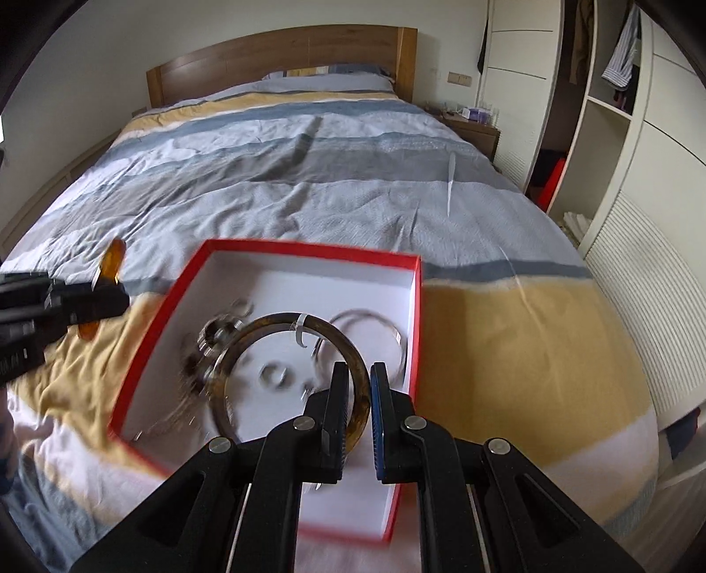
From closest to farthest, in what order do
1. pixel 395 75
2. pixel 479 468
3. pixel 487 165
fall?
pixel 479 468
pixel 487 165
pixel 395 75

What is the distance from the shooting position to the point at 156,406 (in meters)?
0.17

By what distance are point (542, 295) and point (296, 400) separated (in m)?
0.24

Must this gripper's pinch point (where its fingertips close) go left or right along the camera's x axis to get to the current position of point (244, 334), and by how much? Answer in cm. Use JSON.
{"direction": "left", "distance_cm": 5.6}

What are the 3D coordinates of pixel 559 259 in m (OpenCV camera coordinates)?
(0.247, -0.051, 0.266)

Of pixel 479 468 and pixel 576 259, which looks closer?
pixel 479 468

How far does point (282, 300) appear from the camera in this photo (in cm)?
23.4

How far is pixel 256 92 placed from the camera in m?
1.04

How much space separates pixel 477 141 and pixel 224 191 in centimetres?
156.1

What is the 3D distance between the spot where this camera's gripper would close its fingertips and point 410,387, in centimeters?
4.8

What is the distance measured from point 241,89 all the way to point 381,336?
162.1cm

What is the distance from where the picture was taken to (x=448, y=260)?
26.0 centimetres

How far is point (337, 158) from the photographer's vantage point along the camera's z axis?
0.43 meters

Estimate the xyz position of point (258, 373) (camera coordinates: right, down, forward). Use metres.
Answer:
(-0.076, 0.056, 0.193)

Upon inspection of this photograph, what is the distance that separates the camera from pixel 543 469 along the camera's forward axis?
0.13 metres

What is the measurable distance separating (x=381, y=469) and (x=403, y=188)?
355 millimetres

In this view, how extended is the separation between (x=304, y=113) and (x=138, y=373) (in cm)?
94.2

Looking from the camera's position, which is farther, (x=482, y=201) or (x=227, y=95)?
(x=227, y=95)

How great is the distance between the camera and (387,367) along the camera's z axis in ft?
0.65

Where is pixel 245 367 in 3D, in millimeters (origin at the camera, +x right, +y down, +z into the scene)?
(-88, 52, 196)

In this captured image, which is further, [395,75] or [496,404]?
[395,75]

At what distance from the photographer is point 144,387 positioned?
162 millimetres

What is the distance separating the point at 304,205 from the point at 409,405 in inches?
11.51

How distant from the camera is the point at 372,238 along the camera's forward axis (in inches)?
10.84

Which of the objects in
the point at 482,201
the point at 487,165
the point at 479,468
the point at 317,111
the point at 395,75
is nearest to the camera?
the point at 479,468

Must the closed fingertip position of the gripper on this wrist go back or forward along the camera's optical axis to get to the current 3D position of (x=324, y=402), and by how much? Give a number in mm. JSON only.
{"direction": "back", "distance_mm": 37}

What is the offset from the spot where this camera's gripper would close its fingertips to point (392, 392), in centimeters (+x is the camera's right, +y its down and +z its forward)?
(1.2, -0.2, -3.0)
